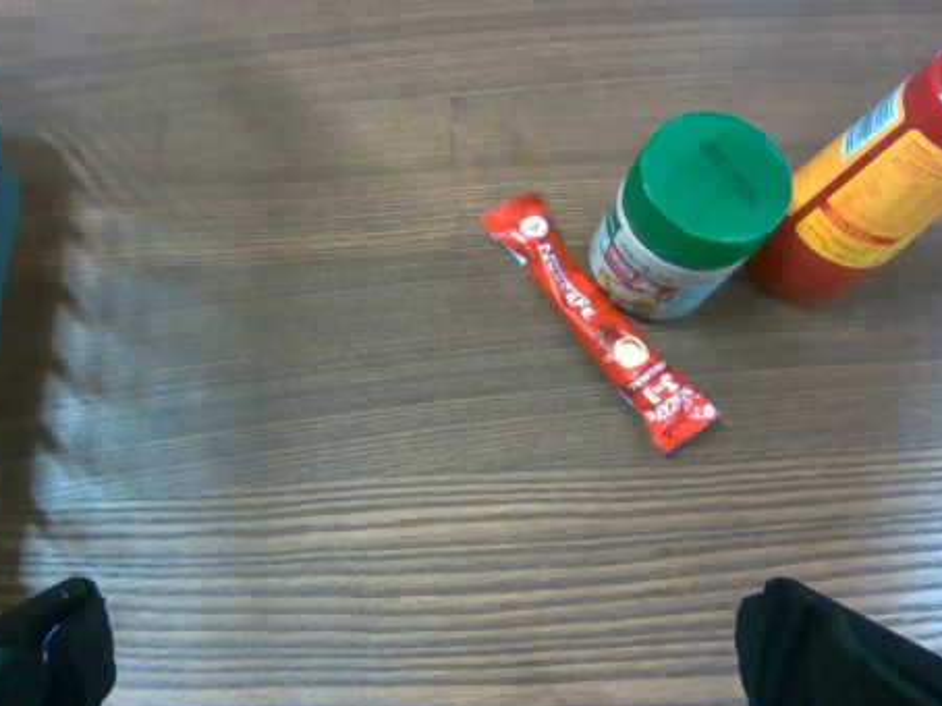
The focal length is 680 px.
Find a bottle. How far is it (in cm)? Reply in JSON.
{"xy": [893, 175], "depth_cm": 27.3}
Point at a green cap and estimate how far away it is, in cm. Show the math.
Pixel: (708, 187)
Endpoints: (663, 258), (752, 125)
Span in the image = √((752 - 663)² + (258 - 125)²) = 160 px
Real span ≈ 6.8 cm
Distance = focal length · real span / span in the image = 680 · 6.8 / 160 = 28.9 cm
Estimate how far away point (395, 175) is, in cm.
37.6
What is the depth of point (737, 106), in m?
0.398
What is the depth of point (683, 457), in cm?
33.0
